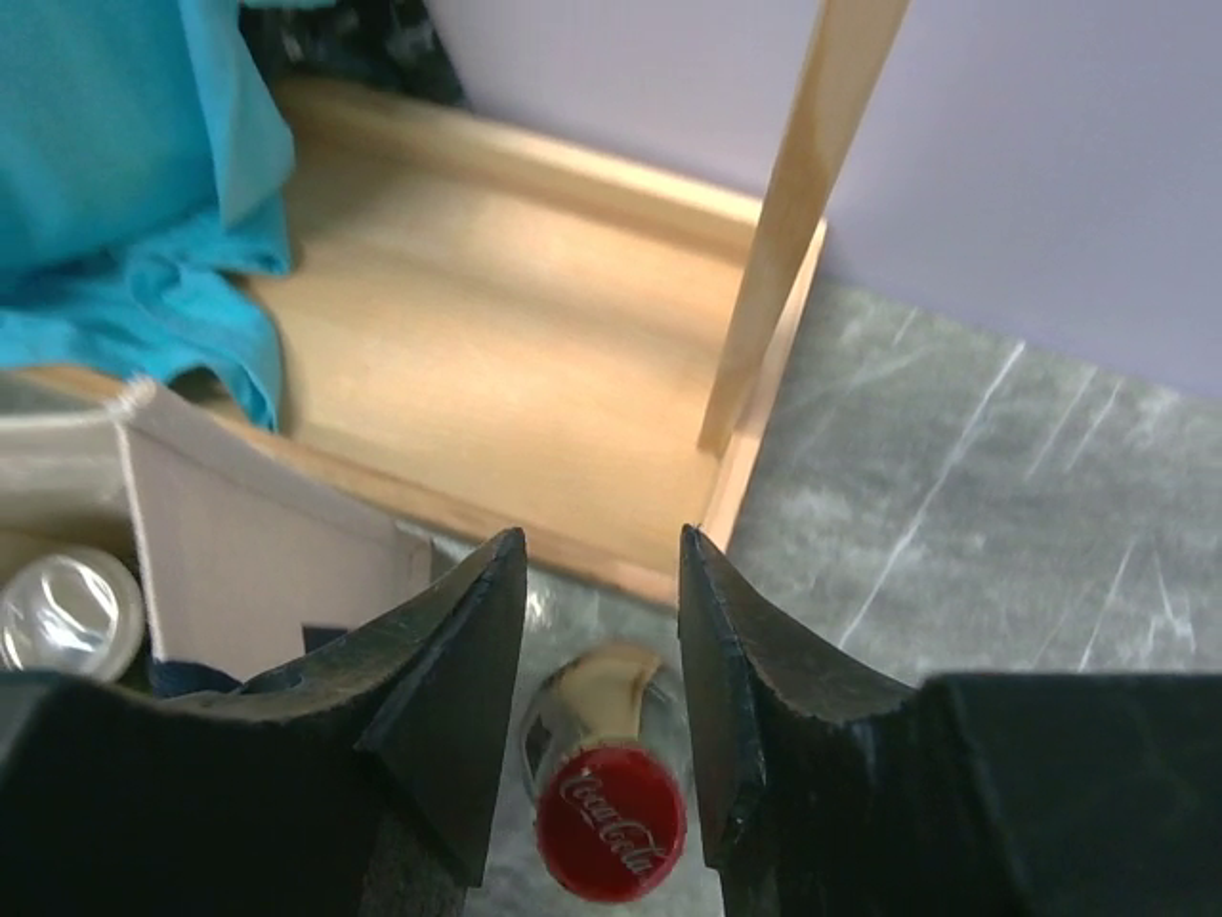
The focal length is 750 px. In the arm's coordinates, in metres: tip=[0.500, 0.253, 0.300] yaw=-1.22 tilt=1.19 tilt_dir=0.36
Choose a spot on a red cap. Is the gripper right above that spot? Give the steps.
Red cap: at (611, 828)
Going straight down, the gripper lands at: (626, 645)
Offset right in the image ≈ 0.003 m
Offset up in the image ≈ -0.049 m
Image right, in the arm's axes = (cos(yaw), sin(yaw)) = (cos(-1.22), sin(-1.22)) = (0.344, -0.939)
Image up, in the arm's axes = (-sin(yaw), cos(yaw)) = (0.939, 0.344)
Move = offset right * image right + offset up * image up = 0.003 * (0.344, -0.939) + (-0.049) * (0.939, 0.344) = (-0.045, -0.020) m
Target = tip + move = (0.500, 0.253) + (-0.045, -0.020) = (0.455, 0.233) m
Distance to move = sqrt((-0.045)^2 + (-0.020)^2) = 0.049 m
Lined up (within 0.02 m)? 0.049 >= 0.02, so no
